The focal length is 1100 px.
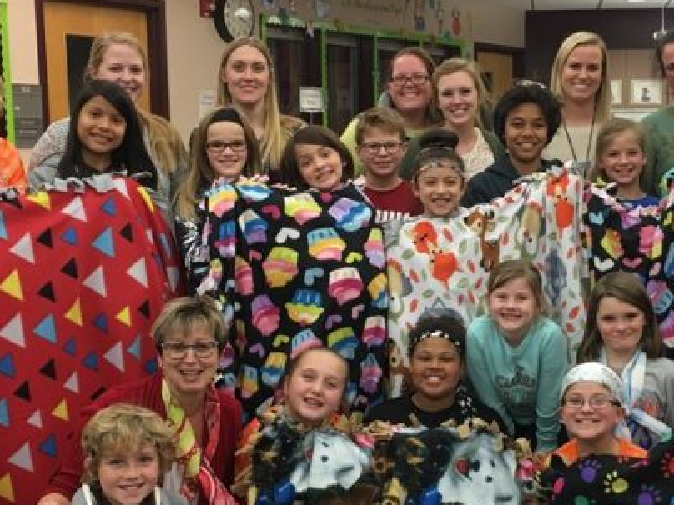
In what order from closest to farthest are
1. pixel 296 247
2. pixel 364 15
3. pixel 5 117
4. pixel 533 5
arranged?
pixel 296 247
pixel 5 117
pixel 364 15
pixel 533 5

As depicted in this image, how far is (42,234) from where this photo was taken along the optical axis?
3432 mm

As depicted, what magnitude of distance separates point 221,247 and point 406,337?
649 millimetres

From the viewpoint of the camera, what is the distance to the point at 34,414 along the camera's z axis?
3347mm

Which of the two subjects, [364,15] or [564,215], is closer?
[564,215]

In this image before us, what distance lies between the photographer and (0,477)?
3291 mm

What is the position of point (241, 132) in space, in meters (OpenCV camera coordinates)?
(-0.32, -0.40, 3.84)

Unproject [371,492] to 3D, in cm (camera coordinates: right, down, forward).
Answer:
(9, 67, 303)

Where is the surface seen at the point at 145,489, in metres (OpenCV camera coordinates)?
(-0.46, 0.57, 2.69)

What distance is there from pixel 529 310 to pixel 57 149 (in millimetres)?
1706

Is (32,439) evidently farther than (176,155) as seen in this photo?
No

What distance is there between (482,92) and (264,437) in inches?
74.0

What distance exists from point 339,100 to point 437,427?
22.4ft

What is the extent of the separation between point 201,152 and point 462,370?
4.00 ft

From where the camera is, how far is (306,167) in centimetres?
369

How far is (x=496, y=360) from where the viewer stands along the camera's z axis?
10.9ft

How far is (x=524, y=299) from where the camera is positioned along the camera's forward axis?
3.27 meters

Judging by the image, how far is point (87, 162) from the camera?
12.3 feet

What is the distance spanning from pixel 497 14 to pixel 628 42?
1507 mm

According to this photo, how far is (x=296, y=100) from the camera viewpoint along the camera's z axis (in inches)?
353

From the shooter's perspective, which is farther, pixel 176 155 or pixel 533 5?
pixel 533 5

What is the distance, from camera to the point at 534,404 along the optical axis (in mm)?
3318

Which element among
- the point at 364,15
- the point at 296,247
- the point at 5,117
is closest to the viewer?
the point at 296,247
